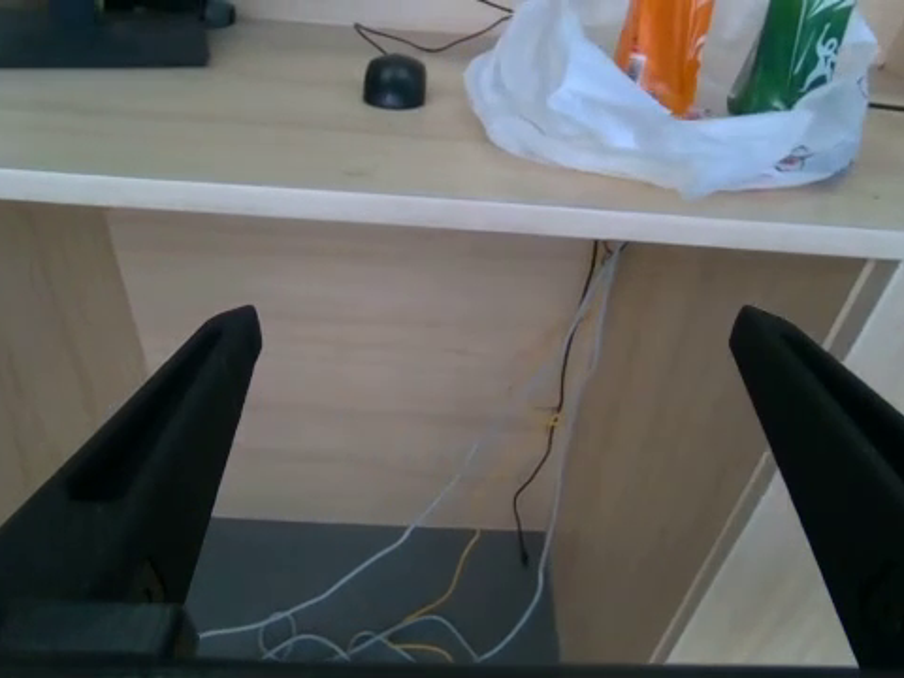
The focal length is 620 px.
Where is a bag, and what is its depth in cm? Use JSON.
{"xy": [562, 110], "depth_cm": 32.8}
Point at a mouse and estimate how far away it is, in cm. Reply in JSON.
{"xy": [394, 78], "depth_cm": 48.9}
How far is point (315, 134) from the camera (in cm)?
42.6
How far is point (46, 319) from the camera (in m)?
0.76
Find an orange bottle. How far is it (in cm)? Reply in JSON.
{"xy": [658, 55], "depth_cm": 44.6}
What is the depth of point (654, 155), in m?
0.34
